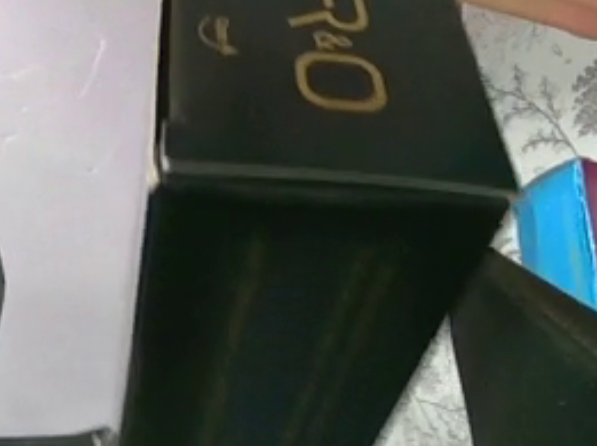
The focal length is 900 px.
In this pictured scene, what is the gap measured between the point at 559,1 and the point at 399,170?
0.873ft

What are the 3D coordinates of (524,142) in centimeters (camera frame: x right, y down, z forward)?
(11.0, -4.0, 44.8)

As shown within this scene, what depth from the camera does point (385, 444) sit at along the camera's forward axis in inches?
20.67

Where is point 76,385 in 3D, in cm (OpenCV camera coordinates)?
(-21.6, 15.7, 87.4)

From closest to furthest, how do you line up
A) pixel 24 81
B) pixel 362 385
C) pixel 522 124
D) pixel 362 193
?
1. pixel 362 193
2. pixel 362 385
3. pixel 522 124
4. pixel 24 81

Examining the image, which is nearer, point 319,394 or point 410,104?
point 410,104

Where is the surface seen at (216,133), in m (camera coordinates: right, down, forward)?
(-0.009, -0.010, 0.095)

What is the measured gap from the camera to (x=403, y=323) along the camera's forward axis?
0.372ft

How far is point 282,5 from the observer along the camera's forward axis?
0.11 meters

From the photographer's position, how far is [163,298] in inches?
4.18

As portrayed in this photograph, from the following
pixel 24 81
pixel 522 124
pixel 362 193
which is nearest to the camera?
pixel 362 193

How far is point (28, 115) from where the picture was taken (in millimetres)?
808

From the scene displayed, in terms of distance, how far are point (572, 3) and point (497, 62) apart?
139mm

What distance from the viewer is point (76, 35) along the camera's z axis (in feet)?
2.66

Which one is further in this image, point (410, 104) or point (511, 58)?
point (511, 58)

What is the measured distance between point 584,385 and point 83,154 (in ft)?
2.54

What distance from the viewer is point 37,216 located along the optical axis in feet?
2.72

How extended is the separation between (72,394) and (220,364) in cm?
79.8

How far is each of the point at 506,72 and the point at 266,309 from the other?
0.39 metres

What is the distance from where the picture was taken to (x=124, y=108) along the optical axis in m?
0.84

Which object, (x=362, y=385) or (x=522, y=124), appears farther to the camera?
(x=522, y=124)

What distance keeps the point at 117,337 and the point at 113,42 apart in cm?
28.5

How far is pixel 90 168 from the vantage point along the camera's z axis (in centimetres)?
83.7
